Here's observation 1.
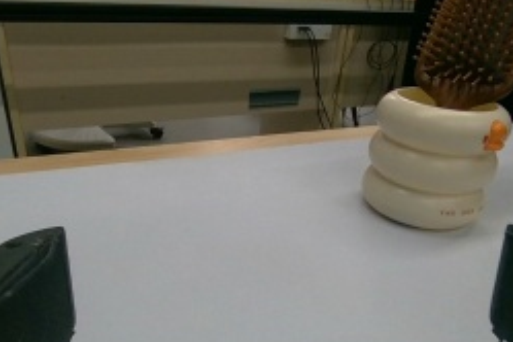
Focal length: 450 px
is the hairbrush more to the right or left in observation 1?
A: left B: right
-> B
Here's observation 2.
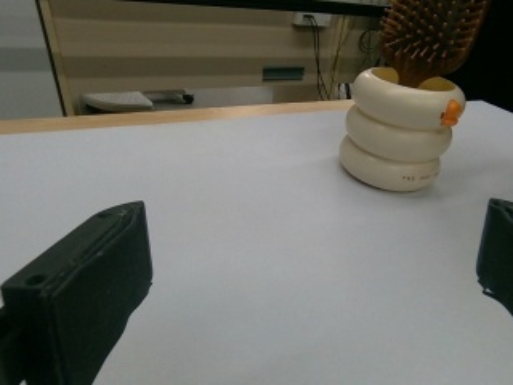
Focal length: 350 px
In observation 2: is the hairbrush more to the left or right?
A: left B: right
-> B
